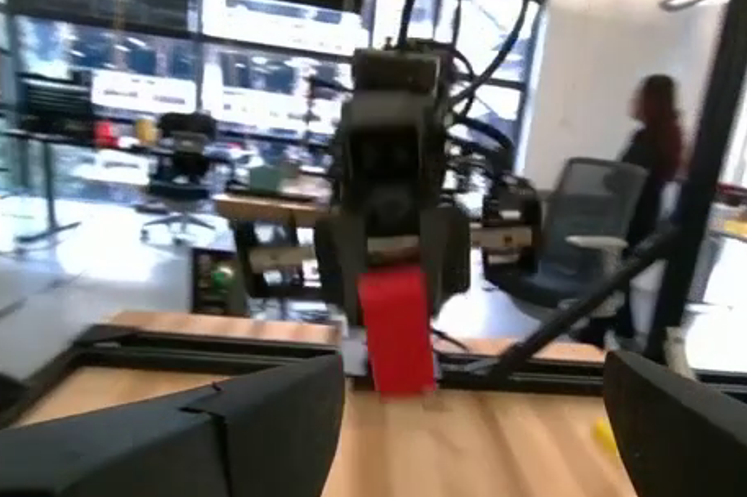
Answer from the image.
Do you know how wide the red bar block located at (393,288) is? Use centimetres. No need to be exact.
roughly 3cm
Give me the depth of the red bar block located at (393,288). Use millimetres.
roughly 260mm
